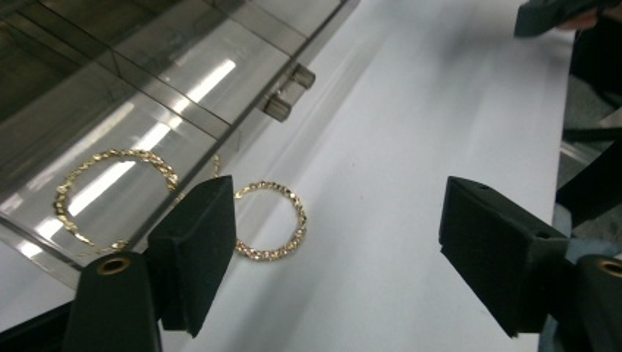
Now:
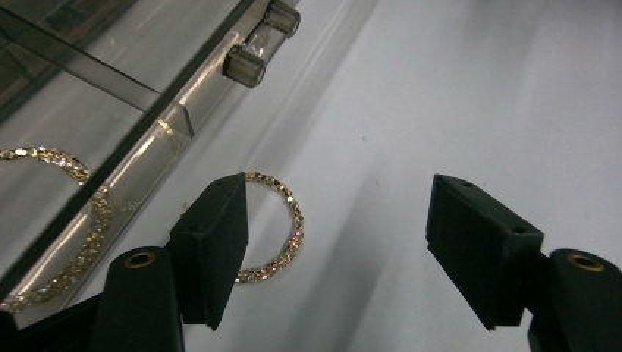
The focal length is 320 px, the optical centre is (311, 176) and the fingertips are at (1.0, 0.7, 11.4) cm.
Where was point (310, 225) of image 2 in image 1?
[312, 223]
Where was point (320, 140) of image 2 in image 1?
[321, 163]
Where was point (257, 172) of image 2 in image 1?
[274, 182]
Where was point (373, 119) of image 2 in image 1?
[361, 151]
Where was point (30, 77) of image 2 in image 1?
[110, 98]
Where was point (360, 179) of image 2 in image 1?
[350, 194]
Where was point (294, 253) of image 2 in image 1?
[299, 242]
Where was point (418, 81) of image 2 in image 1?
[395, 125]
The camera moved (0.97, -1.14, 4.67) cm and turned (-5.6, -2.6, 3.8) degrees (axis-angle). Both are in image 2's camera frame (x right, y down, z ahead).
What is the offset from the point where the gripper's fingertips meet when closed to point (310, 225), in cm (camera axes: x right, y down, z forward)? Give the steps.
In image 1: (312, 223)
Lens distortion: small
Corrected for the turn = (312, 223) rotated by (5.6, 2.6, -3.8) degrees = (329, 191)
Parallax in y = 191 - 225 = -34 px
Pixels from centre = 191 - 176 = 15 px
Depth = (focal length * move down - pixels from centre * move ahead) / parallax = (320 * (-1.14) - 15 * 4.67) / (-34) = (-364.8 - 70.05) / (-34) = -434.85 / (-34) = 12.8 cm
Right of the camera = (x - centre x) * depth / focal length = (310 - 311) * 12.8 / 320 = 0.0 cm
Down from the camera = (y - centre y) * depth / focal length = (225 - 176) * 12.8 / 320 = 2.0 cm
Offset = (right, down, depth) - fingertips = (0.0, 2.0, 12.8) - (1.0, 0.7, 11.4) = (-1.0, 1.3, 1.4) cm
Between the fingers? maybe
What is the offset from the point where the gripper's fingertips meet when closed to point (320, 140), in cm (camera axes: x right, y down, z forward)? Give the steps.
In image 1: (321, 163)
Lens distortion: small
Corrected for the turn = (321, 163) rotated by (5.6, 2.6, -3.8) degrees = (334, 130)
Parallax in x = 334 - 320 = 14 px
Pixels from centre = 334 - 311 = 23 px
Depth = (focal length * move right - pixels from centre * move ahead) / parallax = (320 * 0.97 - 23 * 4.67) / 14 = (310.4 - 107.41) / 14 = 202.99 / 14 = 14.5 cm
Right of the camera = (x - centre x) * depth / focal length = (320 - 311) * 14.5 / 320 = 0.4 cm
Down from the camera = (y - centre y) * depth / focal length = (140 - 176) * 14.5 / 320 = -1.6 cm
Offset = (right, down, depth) - fingertips = (0.4, -1.6, 14.5) - (1.0, 0.7, 11.4) = (-0.6, -2.3, 3.1) cm
Between the fingers? no
